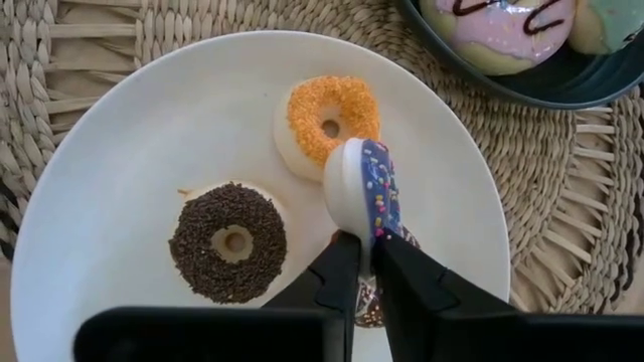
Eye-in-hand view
<question>the move, not forward, that aims the claw at the white plate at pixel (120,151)?
A: right by 8.9 centimeters, up by 2.5 centimeters B: left by 8.9 centimeters, down by 2.5 centimeters C: left by 8.9 centimeters, up by 2.5 centimeters D: right by 8.9 centimeters, down by 2.5 centimeters</question>
<answer>C</answer>
<question>how far r the fingers from the purple sprinkled donut at pixel (364,191)
A: 1.0 centimeters B: 2.2 centimeters C: 4.5 centimeters</question>
<answer>B</answer>
<question>the move, not forward, that aims the claw at the chocolate-sprinkled donut at pixel (226,241)?
A: right by 4.7 centimeters, down by 0.7 centimeters B: left by 4.7 centimeters, down by 0.7 centimeters</question>
<answer>B</answer>
<question>What's the image-vertical offset of the pink donut at pixel (499,28) from the gripper's line in the wrist camera?
A: down by 7.2 centimeters B: up by 7.2 centimeters</question>
<answer>B</answer>
<question>For alignment with the orange donut at pixel (324,120), how should the TCP move across and up or down in its own frame?
A: left by 1.0 centimeters, up by 3.4 centimeters B: left by 1.0 centimeters, down by 3.4 centimeters</question>
<answer>A</answer>
<question>How much approach distance remains between the fingertips and the chocolate-sprinkled donut at pixel (226,241) (cm)?</question>
<answer>1.2 centimeters</answer>
